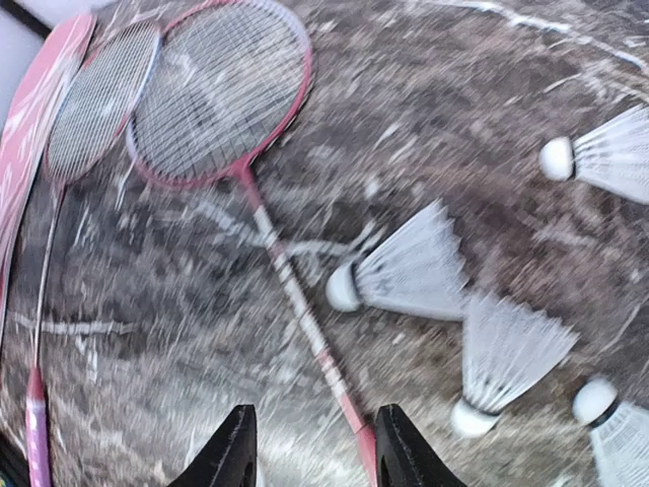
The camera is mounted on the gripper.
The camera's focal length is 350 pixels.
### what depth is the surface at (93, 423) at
Around 25.7 centimeters.

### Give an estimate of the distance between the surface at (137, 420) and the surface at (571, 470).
Just about 33.3 centimeters.

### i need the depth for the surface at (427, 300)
Roughly 17.4 centimeters from the viewpoint.

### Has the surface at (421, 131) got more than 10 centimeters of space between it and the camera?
yes

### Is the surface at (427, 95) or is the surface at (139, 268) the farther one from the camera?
Looks like the surface at (139, 268).

